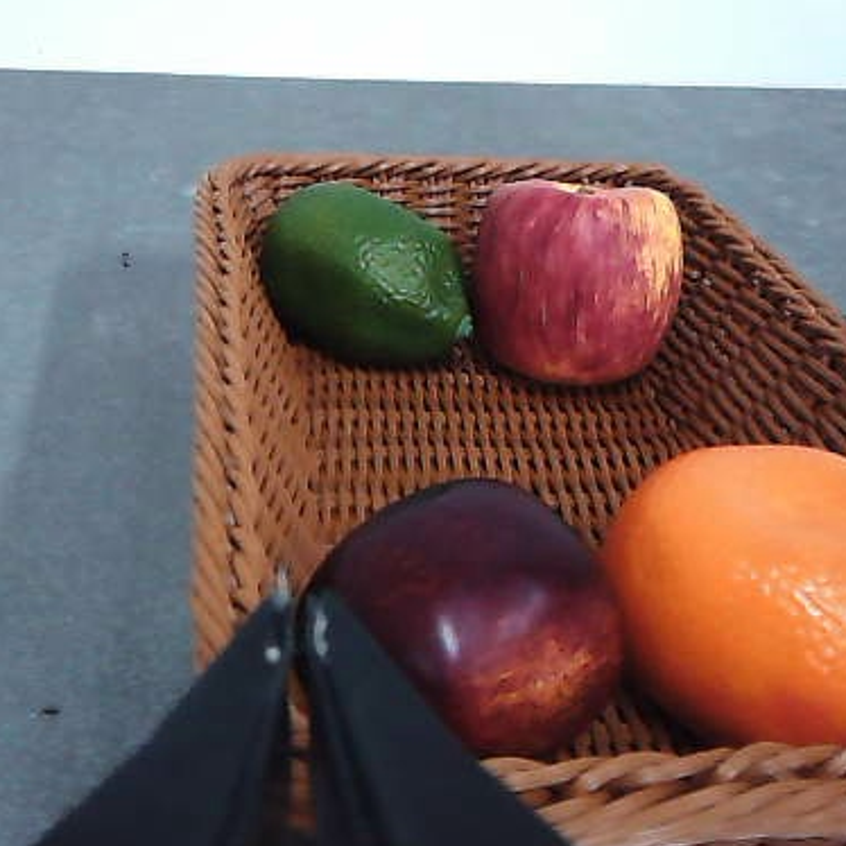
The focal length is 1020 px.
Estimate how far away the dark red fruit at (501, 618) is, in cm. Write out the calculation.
True span ≈ 5.8 cm
Endpoints: (394, 504), (594, 717)
Span in the image = √((594 - 394)² + (717 - 504)²) = 292 px
Depth = focal length × true span / span in the image = 1020 × 5.8 / 292 = 20.3 cm
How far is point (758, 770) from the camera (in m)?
0.17
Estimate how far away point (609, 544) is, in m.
0.24
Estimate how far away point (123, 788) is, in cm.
8.3
